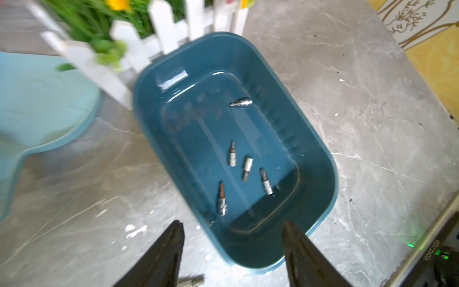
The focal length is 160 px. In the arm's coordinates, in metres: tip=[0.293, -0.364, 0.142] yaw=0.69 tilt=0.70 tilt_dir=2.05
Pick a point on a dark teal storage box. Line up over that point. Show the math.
Dark teal storage box: pixel (217, 71)
Spot straight below the gripper: (214, 199)
Error right in the picture ≈ 0.002 m
Error up in the picture ≈ 0.184 m
Picture right, in the arm's axes = (cos(yaw), sin(yaw)) = (cos(0.69), sin(0.69)) = (0.771, 0.637)
Picture up, in the arm's axes = (-sin(yaw), cos(yaw)) = (-0.637, 0.771)
Move = error right * picture right + error up * picture up = 0.002 * (0.771, 0.637) + 0.184 * (-0.637, 0.771) = (-0.116, 0.143) m
Goal = tip + move = (0.293, -0.364) + (-0.116, 0.143) = (0.177, -0.221) m
Distance to move = sqrt((-0.116)^2 + 0.143^2) = 0.184 m
Lined up before the move (within 0.02 m)? 0.184 >= 0.02, so no
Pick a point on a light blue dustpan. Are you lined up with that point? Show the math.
Light blue dustpan: pixel (50, 102)
Spot straight below the gripper: (214, 199)
Error right in the picture ≈ -0.220 m
Error up in the picture ≈ 0.122 m
Picture right, in the arm's axes = (cos(yaw), sin(yaw)) = (cos(0.69), sin(0.69)) = (0.771, 0.637)
Picture up, in the arm's axes = (-sin(yaw), cos(yaw)) = (-0.637, 0.771)
Move = error right * picture right + error up * picture up = -0.220 * (0.771, 0.637) + 0.122 * (-0.637, 0.771) = (-0.247, -0.046) m
Goal = tip + move = (0.293, -0.364) + (-0.247, -0.046) = (0.046, -0.410) m
Distance to move = sqrt((-0.247)^2 + (-0.046)^2) = 0.251 m
Lined up (within 0.02 m)? 0.251 >= 0.02, so no
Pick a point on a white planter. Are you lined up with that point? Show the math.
White planter: pixel (223, 17)
Spot straight below the gripper: (214, 199)
Error right in the picture ≈ 0.003 m
Error up in the picture ≈ 0.208 m
Picture right, in the arm's axes = (cos(yaw), sin(yaw)) = (cos(0.69), sin(0.69)) = (0.771, 0.637)
Picture up, in the arm's axes = (-sin(yaw), cos(yaw)) = (-0.637, 0.771)
Move = error right * picture right + error up * picture up = 0.003 * (0.771, 0.637) + 0.208 * (-0.637, 0.771) = (-0.130, 0.162) m
Goal = tip + move = (0.293, -0.364) + (-0.130, 0.162) = (0.163, -0.202) m
Distance to move = sqrt((-0.130)^2 + 0.162^2) = 0.208 m
Lined up (within 0.02 m)? 0.208 >= 0.02, so no
